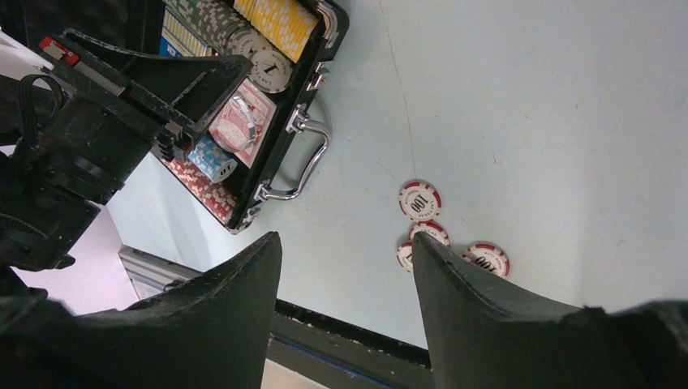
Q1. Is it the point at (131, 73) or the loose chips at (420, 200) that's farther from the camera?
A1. the loose chips at (420, 200)

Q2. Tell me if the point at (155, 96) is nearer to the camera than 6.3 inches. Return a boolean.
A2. false

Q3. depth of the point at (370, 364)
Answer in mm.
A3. 457 millimeters

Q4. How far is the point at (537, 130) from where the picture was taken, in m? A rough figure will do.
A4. 0.25 meters

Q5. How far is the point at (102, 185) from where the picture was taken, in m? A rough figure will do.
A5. 0.23 meters

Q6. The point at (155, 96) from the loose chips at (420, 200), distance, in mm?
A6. 225 millimeters

